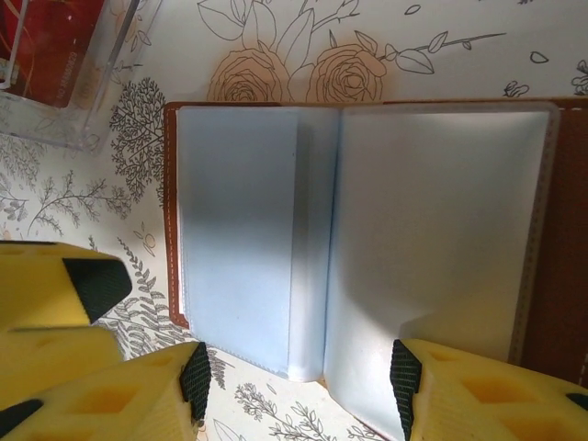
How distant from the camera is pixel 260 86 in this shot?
0.436ft

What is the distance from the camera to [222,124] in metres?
0.124

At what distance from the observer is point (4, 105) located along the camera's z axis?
0.235 m

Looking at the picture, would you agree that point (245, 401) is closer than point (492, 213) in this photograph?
No

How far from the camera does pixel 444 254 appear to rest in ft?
0.283

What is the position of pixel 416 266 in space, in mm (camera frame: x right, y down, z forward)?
(30, 12, 91)

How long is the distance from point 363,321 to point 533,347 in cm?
4.2

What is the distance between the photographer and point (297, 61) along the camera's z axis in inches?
4.86

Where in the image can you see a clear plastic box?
(55, 77)

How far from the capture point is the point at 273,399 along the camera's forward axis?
0.518 feet

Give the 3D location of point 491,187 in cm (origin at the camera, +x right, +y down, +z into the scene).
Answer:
(4.3, -0.7, 7.8)

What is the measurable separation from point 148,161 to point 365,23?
0.117 meters

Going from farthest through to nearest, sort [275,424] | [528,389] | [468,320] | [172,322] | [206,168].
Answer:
1. [172,322]
2. [275,424]
3. [206,168]
4. [468,320]
5. [528,389]

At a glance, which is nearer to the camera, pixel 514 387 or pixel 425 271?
pixel 514 387

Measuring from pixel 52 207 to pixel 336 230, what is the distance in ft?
0.684

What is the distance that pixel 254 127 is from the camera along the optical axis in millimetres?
116

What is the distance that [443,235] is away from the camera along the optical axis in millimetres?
86
